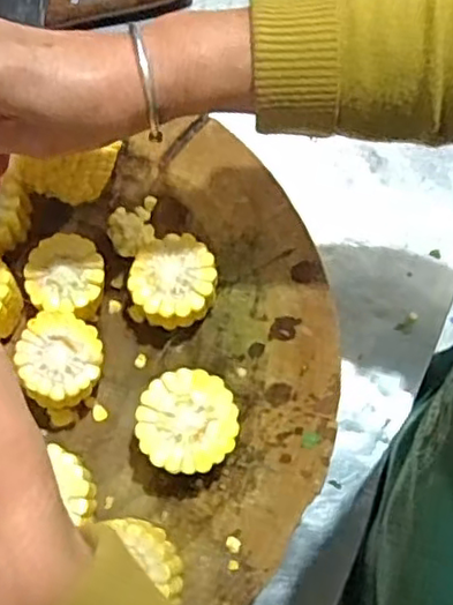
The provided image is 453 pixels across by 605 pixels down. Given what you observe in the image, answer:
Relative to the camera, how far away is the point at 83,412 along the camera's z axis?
44.7cm

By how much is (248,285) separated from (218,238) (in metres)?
0.037

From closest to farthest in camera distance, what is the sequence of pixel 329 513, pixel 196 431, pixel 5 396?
1. pixel 5 396
2. pixel 196 431
3. pixel 329 513

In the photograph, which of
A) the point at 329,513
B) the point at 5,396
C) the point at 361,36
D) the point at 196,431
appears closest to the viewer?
the point at 5,396

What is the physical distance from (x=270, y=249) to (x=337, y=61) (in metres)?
0.163

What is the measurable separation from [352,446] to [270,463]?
109 millimetres

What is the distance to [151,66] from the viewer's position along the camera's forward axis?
335mm

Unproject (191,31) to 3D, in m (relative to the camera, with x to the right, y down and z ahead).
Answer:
(-0.017, -0.127, 0.336)

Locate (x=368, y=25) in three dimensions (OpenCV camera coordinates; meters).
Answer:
(0.063, -0.124, 0.324)

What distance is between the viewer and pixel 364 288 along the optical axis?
56.0 centimetres

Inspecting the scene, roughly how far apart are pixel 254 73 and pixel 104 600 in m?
0.231

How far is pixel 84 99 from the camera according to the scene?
32.7cm

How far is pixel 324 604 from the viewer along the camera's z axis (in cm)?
50.9

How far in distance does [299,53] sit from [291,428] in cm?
22.3

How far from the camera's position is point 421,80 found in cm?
33.2

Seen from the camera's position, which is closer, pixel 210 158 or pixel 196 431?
pixel 196 431

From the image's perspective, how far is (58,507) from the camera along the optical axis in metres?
0.226

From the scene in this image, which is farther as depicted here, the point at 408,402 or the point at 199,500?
the point at 408,402

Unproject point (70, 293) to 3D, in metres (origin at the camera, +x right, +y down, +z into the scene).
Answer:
(-0.093, -0.005, 0.427)

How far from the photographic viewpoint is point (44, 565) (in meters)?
0.218

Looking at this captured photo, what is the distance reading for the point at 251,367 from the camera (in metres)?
0.456

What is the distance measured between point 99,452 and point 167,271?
11.7cm
